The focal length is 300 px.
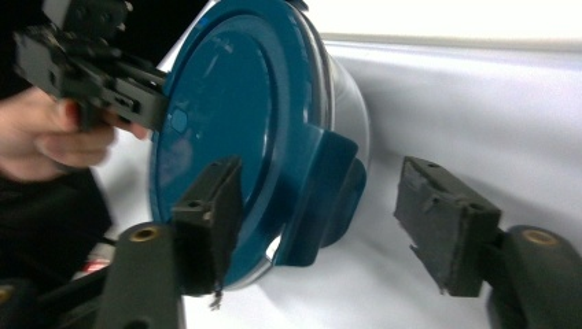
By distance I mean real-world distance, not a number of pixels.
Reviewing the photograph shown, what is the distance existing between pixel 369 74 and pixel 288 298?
161mm

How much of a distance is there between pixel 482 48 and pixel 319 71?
0.368 feet

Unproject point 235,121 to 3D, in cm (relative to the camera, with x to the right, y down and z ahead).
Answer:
(-2.6, -2.1, 14.3)

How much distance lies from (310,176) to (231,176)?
34 millimetres

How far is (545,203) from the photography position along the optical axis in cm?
12.6

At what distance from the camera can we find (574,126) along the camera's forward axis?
0.435 feet

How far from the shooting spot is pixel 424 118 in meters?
0.176

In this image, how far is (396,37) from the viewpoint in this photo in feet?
0.670

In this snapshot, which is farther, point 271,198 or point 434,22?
point 434,22

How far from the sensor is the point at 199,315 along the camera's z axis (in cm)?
20.2

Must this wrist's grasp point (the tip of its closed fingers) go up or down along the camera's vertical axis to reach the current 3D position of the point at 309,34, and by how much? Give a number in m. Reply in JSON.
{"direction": "up", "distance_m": 0.062}

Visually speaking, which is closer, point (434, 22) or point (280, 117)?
point (280, 117)

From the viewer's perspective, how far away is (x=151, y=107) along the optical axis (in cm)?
18.8

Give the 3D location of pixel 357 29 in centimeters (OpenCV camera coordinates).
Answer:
(5.1, -10.4, 22.8)

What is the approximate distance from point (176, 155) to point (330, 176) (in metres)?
0.109

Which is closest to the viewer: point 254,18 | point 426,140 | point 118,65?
point 254,18

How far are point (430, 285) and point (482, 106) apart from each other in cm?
9.9

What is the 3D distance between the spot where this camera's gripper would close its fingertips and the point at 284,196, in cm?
1.3

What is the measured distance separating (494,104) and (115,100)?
0.736 feet

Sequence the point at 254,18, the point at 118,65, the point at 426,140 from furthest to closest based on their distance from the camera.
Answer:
the point at 118,65, the point at 426,140, the point at 254,18

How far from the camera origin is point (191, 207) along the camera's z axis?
71 mm

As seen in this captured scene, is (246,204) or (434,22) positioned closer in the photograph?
(246,204)

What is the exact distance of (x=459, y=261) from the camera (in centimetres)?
7.2

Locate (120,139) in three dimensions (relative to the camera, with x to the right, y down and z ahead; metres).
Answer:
(-0.253, -0.037, 0.441)

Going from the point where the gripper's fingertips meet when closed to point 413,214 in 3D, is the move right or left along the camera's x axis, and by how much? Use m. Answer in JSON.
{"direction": "right", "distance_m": 0.029}

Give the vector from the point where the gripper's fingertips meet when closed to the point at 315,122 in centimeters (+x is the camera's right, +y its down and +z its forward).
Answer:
(0.0, -2.2, 0.0)

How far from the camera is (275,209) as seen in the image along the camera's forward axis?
11.8cm
